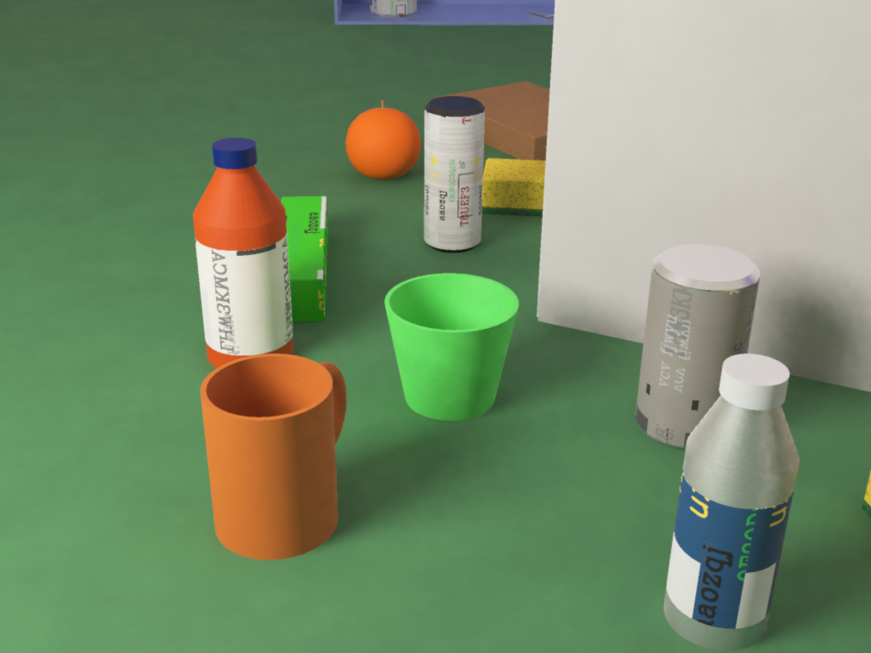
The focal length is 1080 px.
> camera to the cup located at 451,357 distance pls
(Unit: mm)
701
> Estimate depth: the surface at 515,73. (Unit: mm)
1575
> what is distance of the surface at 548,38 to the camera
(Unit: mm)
1781
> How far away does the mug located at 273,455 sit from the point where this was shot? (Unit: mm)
573
